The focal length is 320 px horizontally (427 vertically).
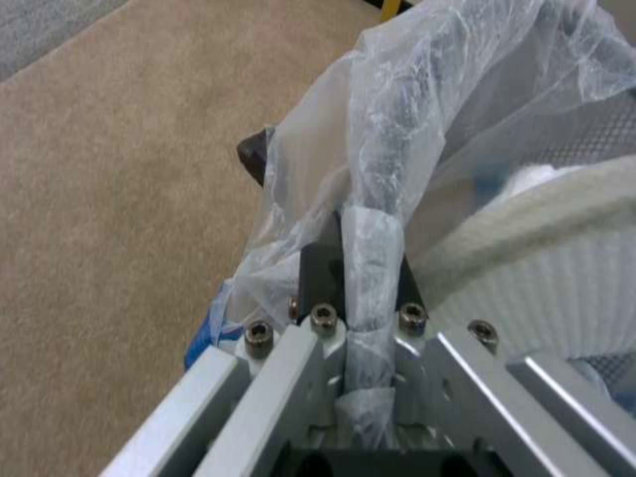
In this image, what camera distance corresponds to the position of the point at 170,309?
1.288ft

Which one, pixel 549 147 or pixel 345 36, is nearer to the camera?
pixel 549 147

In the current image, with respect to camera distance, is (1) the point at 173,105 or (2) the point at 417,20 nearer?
(2) the point at 417,20

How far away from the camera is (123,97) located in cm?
54.7

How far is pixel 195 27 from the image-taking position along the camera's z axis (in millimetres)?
710

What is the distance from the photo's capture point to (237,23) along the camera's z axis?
76.4 centimetres

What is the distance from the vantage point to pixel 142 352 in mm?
360

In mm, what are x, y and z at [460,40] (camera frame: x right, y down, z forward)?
(52, -54, 116)

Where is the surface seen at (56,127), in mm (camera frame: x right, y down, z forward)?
(-392, -128, 479)

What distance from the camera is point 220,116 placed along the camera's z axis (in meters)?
0.586

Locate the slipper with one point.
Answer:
(550,264)

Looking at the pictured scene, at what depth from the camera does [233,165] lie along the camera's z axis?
53.4cm

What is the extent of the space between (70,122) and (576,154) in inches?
24.35

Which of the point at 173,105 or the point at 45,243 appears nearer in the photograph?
the point at 45,243

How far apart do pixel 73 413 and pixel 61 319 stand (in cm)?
8.4

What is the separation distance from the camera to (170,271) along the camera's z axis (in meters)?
0.415

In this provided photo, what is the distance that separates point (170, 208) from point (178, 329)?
5.77 inches

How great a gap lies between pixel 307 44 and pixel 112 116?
18.50 inches
